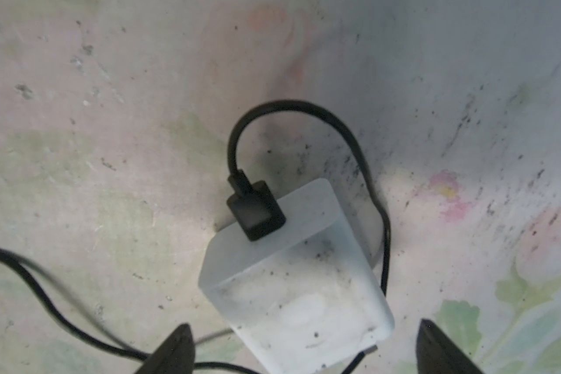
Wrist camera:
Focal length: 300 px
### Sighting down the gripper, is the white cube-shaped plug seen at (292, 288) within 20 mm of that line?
Yes

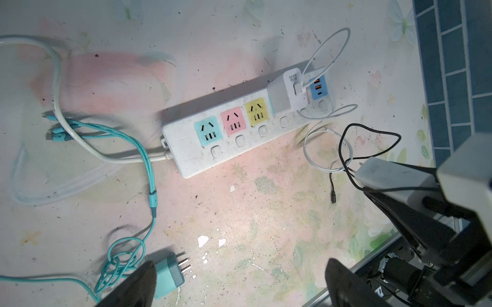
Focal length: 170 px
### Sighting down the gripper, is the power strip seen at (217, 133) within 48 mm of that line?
Yes

